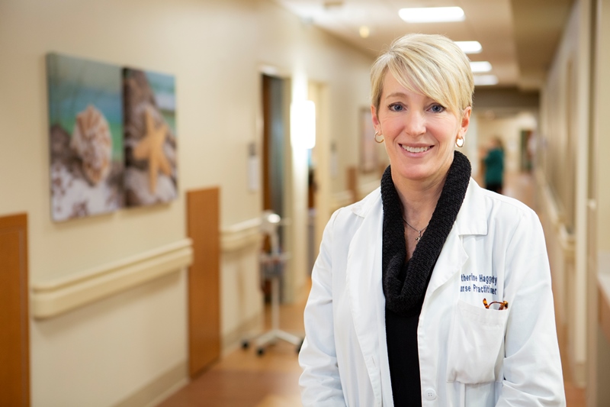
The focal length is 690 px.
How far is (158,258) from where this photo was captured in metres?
4.38

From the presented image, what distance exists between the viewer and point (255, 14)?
613 cm

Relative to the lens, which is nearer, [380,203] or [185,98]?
[380,203]

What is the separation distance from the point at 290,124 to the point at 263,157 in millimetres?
457

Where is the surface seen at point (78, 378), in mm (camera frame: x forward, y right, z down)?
(3684, -1202, 928)

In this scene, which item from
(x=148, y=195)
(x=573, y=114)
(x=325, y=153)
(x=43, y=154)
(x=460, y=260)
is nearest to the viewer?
(x=460, y=260)

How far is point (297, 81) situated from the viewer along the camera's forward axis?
7.38 m

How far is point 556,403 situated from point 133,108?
322cm

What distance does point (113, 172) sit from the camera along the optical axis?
392 cm

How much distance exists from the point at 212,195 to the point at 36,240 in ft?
6.92

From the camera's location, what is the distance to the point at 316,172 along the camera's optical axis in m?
8.76

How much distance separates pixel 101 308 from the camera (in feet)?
12.7

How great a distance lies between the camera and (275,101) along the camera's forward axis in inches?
292

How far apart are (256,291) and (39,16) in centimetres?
368

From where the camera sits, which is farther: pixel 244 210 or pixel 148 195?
pixel 244 210

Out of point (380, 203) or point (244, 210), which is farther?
point (244, 210)

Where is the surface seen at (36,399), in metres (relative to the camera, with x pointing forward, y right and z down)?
(3.36, -1.30, 0.95)

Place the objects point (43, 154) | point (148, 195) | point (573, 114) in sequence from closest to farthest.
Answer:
point (43, 154)
point (148, 195)
point (573, 114)

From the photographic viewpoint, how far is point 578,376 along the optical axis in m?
4.98

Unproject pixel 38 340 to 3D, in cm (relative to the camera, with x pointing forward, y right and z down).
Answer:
(335, -129, 66)

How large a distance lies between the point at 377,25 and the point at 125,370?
203 inches

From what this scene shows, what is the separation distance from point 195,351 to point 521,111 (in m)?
16.3

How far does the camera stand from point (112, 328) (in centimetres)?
401
